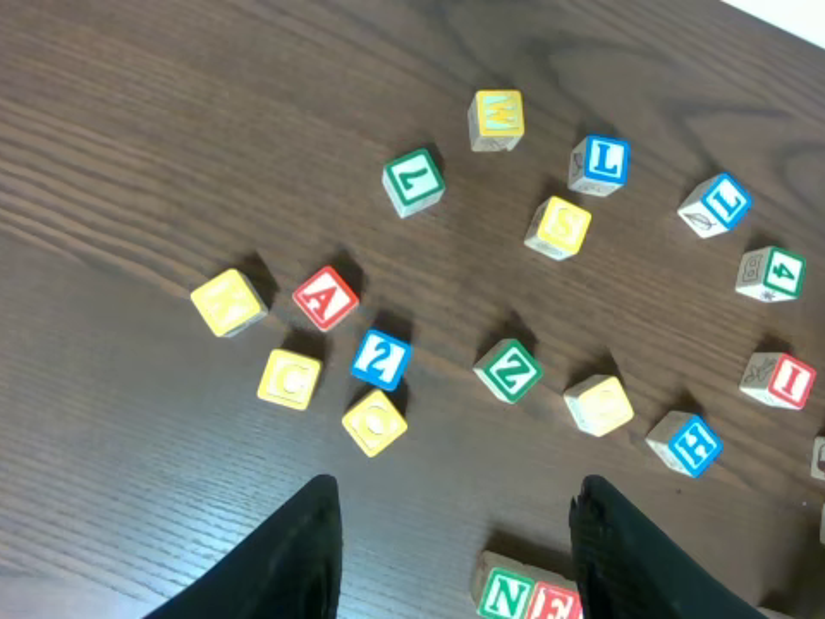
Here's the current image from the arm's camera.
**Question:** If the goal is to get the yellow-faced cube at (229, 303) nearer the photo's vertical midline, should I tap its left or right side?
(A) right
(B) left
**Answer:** B

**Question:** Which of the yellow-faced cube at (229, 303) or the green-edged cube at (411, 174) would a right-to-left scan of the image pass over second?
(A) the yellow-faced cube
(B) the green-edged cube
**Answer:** A

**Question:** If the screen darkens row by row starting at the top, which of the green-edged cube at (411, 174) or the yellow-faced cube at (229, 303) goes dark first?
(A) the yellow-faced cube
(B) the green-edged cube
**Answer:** B

